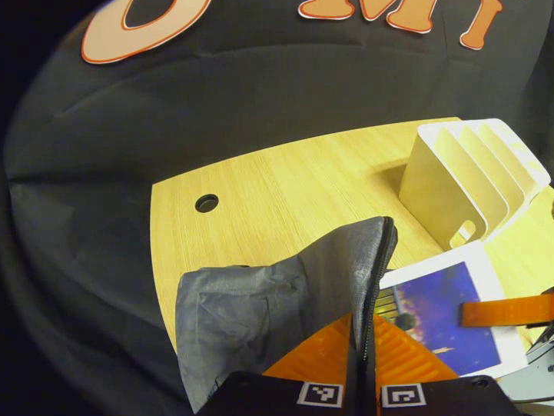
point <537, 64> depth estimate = 0.445m
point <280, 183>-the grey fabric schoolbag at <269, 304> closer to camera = the grey fabric schoolbag at <269, 304>
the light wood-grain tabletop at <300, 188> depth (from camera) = 0.542m
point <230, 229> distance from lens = 0.490m
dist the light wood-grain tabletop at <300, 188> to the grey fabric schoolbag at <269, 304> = 0.296m
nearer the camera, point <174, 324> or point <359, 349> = point <359, 349>
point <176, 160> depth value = 0.580m
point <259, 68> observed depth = 0.447m
